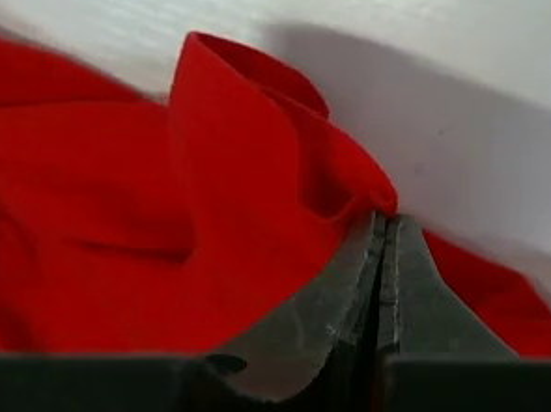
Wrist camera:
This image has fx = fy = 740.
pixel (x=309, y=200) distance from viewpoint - 19.2 cm.
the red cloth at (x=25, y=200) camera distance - 26.7 cm.
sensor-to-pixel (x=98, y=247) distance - 26.8 cm.
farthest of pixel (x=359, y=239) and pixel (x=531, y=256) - Pixel (x=531, y=256).
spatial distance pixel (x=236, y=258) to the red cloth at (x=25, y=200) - 8.3 cm.
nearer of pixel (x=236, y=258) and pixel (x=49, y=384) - Pixel (x=49, y=384).
